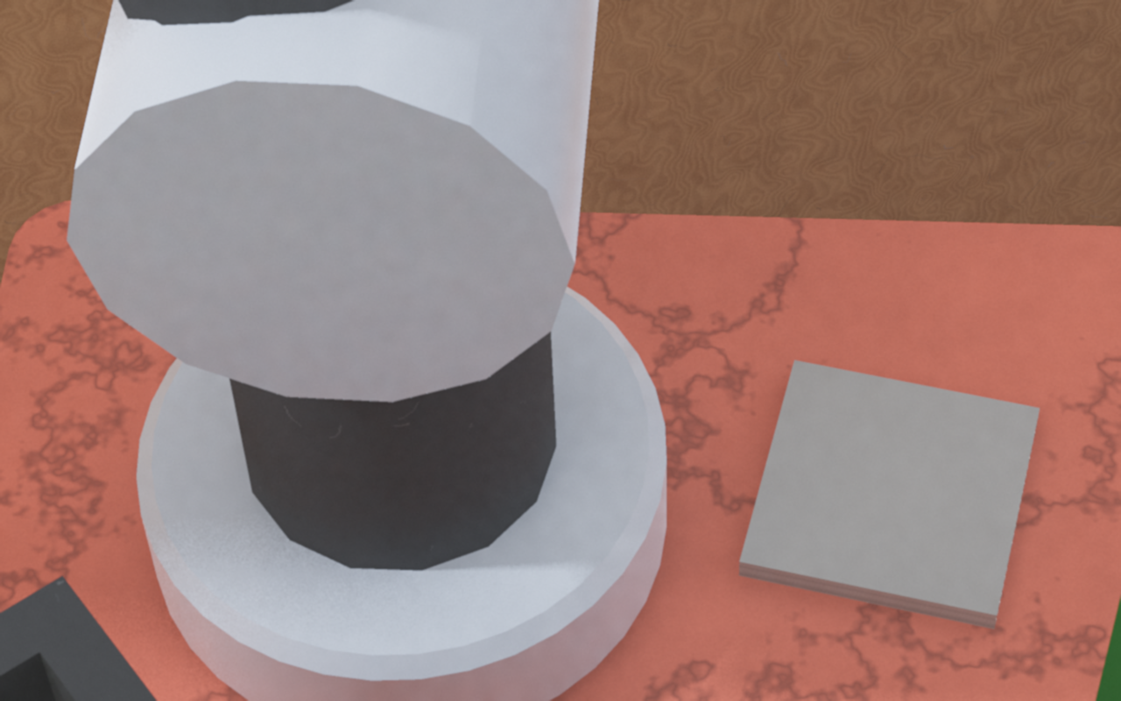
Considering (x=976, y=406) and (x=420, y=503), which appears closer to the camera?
(x=420, y=503)

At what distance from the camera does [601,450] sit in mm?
659

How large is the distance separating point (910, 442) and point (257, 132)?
0.799ft

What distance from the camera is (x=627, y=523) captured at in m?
0.65

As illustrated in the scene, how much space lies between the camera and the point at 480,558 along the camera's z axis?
0.64 meters

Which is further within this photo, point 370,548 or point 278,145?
point 370,548

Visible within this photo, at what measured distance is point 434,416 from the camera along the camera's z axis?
59.8cm

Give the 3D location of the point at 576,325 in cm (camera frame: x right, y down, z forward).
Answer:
(0.4, -0.6, 68.1)

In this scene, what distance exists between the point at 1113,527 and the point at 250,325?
240mm

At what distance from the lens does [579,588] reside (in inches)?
25.08

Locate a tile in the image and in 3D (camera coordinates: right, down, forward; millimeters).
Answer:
[891,493], at (79, 34, 684)

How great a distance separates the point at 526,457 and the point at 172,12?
0.17 m

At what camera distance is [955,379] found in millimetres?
712

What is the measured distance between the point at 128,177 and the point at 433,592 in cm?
15.7

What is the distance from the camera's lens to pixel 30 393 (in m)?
0.72

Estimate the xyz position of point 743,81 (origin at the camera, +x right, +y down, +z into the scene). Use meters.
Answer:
(0.066, -0.097, 1.036)

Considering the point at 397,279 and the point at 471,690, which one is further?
the point at 471,690

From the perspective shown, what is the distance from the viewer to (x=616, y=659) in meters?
0.67
